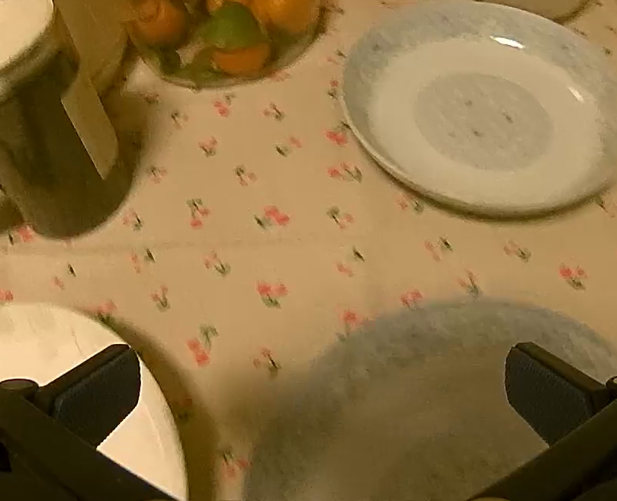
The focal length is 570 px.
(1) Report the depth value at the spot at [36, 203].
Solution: Approximately 26 cm.
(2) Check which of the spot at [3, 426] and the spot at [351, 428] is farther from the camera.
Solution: The spot at [351, 428].
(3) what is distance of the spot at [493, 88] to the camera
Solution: Approximately 32 cm.
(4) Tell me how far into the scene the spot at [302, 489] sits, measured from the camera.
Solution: Approximately 20 cm.
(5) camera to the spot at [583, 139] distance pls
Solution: Approximately 29 cm.
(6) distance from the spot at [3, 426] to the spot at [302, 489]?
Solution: Approximately 15 cm.
